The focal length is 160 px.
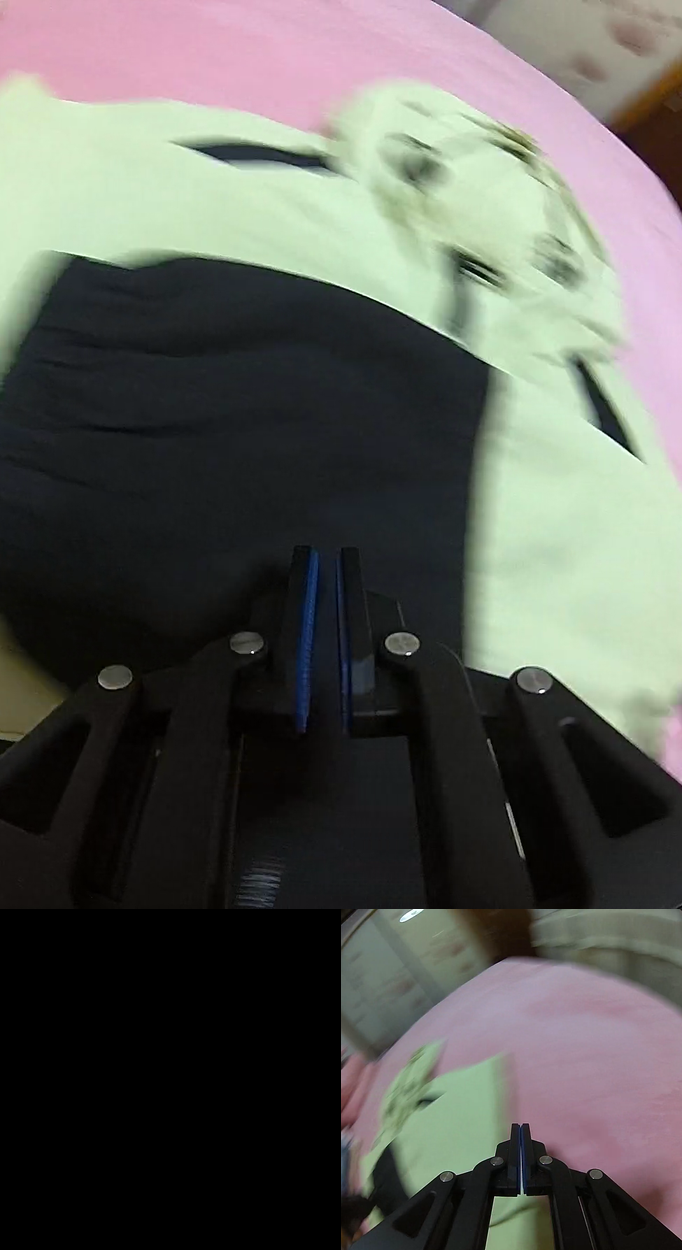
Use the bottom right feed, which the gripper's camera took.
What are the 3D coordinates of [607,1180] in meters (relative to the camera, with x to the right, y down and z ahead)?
(0.044, 0.046, 0.053)

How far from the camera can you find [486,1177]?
60 millimetres

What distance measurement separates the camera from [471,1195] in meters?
0.049

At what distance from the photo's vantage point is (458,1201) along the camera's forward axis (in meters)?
0.054

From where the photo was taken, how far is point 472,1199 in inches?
1.86

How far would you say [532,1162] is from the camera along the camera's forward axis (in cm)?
7.3

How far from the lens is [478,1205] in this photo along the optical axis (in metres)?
0.044

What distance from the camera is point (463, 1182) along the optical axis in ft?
0.199

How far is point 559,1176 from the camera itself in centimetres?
5.9

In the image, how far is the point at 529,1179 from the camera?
6.3cm

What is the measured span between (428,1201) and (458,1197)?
0.015 m

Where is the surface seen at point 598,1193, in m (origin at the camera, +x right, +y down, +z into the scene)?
(0.036, 0.047, 0.046)

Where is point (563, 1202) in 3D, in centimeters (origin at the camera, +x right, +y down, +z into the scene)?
(1.9, 4.5, 4.4)
